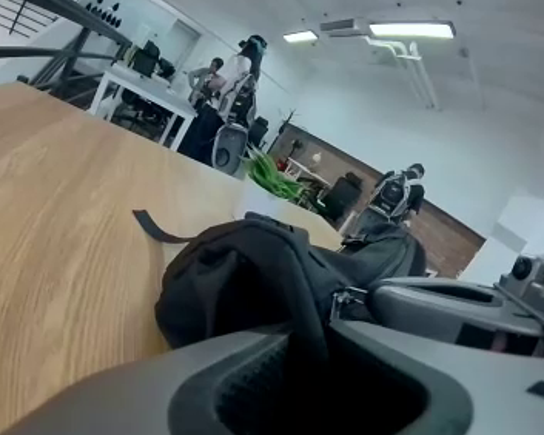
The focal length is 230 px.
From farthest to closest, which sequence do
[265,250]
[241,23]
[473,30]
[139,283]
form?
[241,23]
[473,30]
[139,283]
[265,250]

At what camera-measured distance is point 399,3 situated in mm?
2081

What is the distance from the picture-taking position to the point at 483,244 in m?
2.144

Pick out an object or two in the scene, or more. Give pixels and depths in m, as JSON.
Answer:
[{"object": "bag", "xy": [233, 279], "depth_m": 0.125}]

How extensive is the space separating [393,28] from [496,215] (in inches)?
103.13

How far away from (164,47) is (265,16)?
2.545m

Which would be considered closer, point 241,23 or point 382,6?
point 382,6

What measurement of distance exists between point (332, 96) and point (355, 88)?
55.6 centimetres

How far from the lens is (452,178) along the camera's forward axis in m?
2.577

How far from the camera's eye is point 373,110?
372.8 cm

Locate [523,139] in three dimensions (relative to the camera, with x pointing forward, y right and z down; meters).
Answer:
(1.887, 3.215, -1.013)

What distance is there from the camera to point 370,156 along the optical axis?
3598mm

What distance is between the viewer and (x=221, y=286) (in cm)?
12.4

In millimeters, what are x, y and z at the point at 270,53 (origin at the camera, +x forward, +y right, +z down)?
(4841, -145, -3876)

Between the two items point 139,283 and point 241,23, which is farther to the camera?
point 241,23

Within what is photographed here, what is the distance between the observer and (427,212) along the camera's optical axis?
2.765 metres

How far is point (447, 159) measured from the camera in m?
2.658

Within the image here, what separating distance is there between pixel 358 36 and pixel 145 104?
10.064 feet
